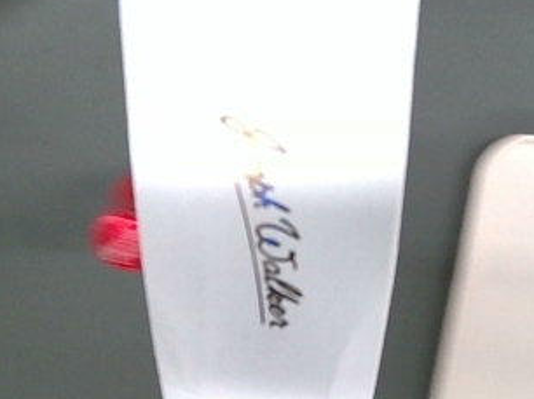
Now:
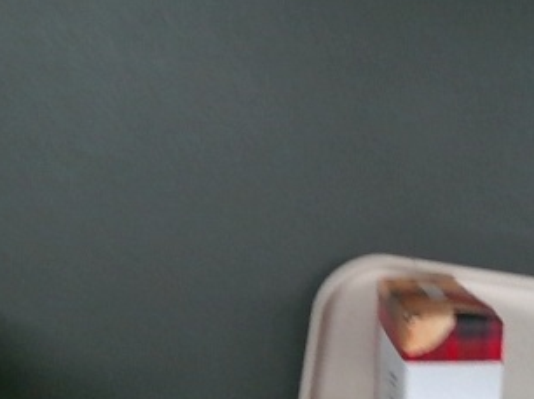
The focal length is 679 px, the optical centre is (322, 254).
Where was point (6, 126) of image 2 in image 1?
hidden
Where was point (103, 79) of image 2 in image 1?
hidden
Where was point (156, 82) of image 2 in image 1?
hidden
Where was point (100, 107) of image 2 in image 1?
hidden
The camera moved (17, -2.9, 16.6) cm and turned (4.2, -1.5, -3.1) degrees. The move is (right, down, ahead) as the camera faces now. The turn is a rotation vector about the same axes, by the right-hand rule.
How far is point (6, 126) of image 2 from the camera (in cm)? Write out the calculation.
Match in image 1: hidden, so can't triangulate
Depth by eye: about 34.6 cm
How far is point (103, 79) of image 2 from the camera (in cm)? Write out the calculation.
Match in image 1: hidden, so can't triangulate
Depth by eye: about 34.5 cm
